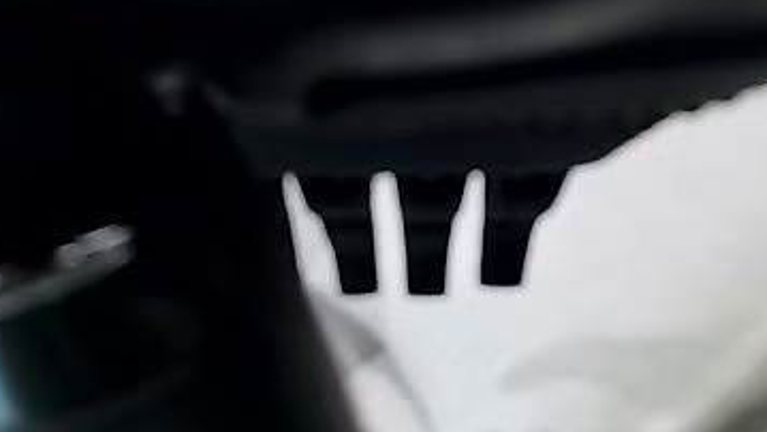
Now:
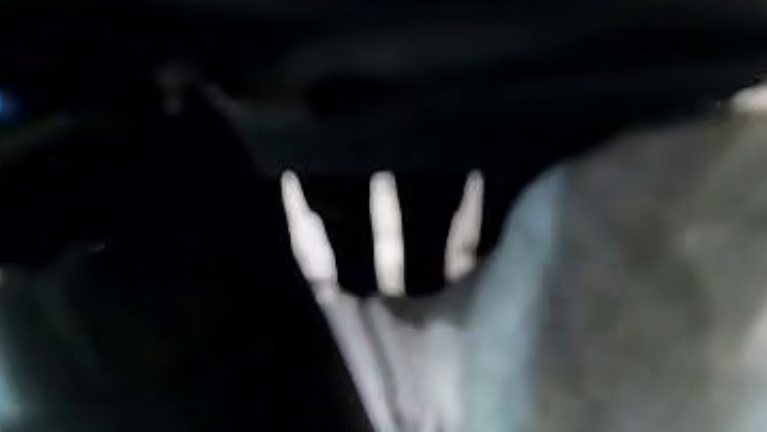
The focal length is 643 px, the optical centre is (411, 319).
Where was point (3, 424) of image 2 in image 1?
on the gripper
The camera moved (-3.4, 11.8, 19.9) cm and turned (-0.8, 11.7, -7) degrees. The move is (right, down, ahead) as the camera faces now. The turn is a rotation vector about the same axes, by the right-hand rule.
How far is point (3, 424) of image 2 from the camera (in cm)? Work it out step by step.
Match in image 1: it moves with the camera, so can't triangulate
Depth ≈ 5.3 cm
